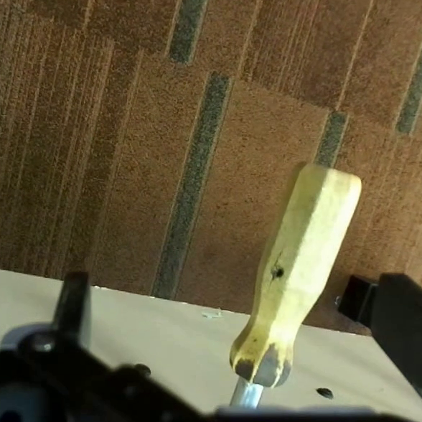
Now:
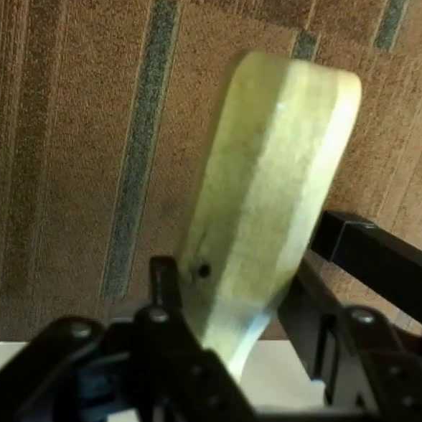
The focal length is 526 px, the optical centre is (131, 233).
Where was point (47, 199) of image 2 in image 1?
[104, 236]
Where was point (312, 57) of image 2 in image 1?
[341, 133]
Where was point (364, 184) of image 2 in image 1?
[388, 253]
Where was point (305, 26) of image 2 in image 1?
[336, 107]
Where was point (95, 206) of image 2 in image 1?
[145, 247]
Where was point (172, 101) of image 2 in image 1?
[219, 159]
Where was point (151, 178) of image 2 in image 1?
[196, 226]
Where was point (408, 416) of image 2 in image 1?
on the gripper
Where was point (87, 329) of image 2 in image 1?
on the gripper
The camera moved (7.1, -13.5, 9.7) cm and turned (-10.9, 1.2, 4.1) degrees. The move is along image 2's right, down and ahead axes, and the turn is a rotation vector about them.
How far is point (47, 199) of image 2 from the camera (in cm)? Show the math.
Same point in image 1: (104, 236)
Lens distortion: small
Corrected for the turn = (104, 236) rotated by (10.9, -1.2, -4.1) degrees = (89, 137)
Disparity in y = 137 − 199 = -62 px
Pixels from centre = 137 − 233 = -96 px
Depth = (focal length × move down − pixels from centre × move ahead) ÷ disparity = (526 × (-13.5) − (-96) × 9.7) ÷ (-62) = (-7101 − (-931.2)) ÷ (-62) = -6169.8 ÷ (-62) = 99.5 cm
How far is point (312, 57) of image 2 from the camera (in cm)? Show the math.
Same point in image 1: (341, 133)
Lens distortion: small
Corrected for the turn = (341, 133) rotated by (10.9, -1.2, -4.1) degrees = (329, 10)
Disparity in y = 10 − 57 = -47 px
Pixels from centre = 10 − 233 = -223 px
Depth = (focal length × move down − pixels from centre × move ahead) ÷ disparity = (526 × (-13.5) − (-223) × 9.7) ÷ (-47) = (-7101 − (-2163.1)) ÷ (-47) = -4937.9 ÷ (-47) = 105.1 cm
